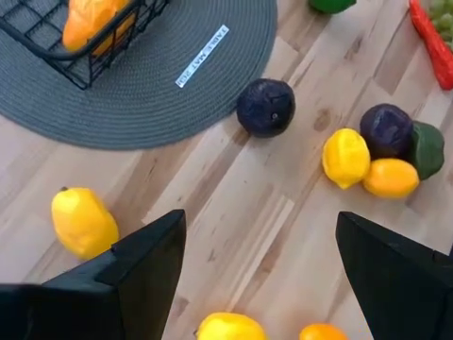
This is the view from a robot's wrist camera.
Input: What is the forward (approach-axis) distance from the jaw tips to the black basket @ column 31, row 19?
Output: 24.3 centimeters
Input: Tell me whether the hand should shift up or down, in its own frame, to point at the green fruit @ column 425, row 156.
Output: Down
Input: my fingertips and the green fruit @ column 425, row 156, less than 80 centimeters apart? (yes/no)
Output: Yes
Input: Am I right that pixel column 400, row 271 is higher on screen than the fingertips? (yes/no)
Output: No
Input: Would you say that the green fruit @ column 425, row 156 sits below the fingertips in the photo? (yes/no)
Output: No
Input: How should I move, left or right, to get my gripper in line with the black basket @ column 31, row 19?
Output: Left
